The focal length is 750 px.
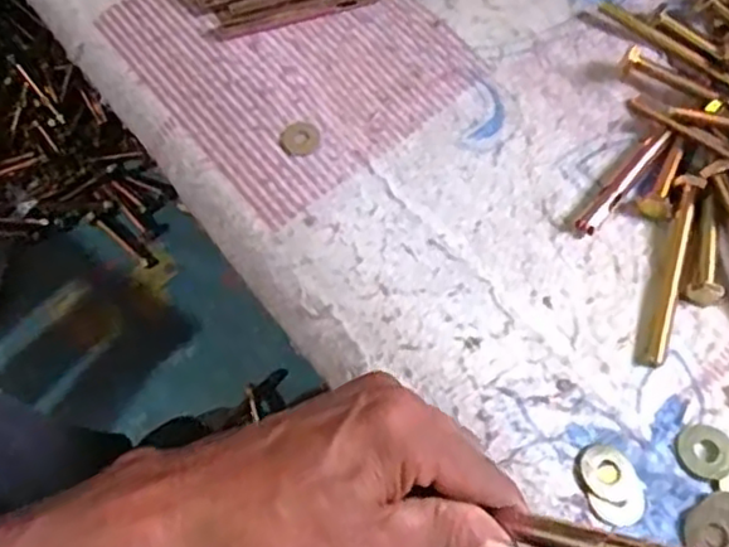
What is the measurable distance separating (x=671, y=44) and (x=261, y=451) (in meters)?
0.350

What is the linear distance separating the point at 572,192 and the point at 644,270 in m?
0.057

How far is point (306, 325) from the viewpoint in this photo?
398 mm

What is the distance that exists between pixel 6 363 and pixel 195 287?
0.729ft

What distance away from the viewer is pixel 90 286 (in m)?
0.922

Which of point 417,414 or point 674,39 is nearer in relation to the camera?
point 417,414

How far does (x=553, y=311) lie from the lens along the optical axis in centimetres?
39.2

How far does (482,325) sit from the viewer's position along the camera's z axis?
0.385 metres

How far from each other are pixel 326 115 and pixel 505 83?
11.2 cm

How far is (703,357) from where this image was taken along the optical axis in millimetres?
382

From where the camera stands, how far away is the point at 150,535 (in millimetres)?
262

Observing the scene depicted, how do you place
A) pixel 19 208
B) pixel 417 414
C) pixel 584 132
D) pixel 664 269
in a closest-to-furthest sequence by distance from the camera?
pixel 417 414, pixel 664 269, pixel 584 132, pixel 19 208

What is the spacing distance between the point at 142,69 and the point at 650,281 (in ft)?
1.060

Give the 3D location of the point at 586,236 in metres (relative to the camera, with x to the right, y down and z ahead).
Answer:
(0.120, -0.022, 0.406)

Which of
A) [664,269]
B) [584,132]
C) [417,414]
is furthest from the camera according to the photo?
[584,132]

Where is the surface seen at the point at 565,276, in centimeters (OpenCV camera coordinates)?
(10.6, 0.0, 39.9)

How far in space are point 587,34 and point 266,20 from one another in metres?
0.206

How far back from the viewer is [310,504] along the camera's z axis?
0.265 meters

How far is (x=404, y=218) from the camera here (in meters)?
0.413

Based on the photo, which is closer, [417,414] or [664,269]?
[417,414]

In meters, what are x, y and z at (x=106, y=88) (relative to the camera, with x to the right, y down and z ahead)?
(-0.167, -0.120, 0.471)

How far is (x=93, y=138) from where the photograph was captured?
38.22 inches

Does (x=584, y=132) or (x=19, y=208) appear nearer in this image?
(x=584, y=132)
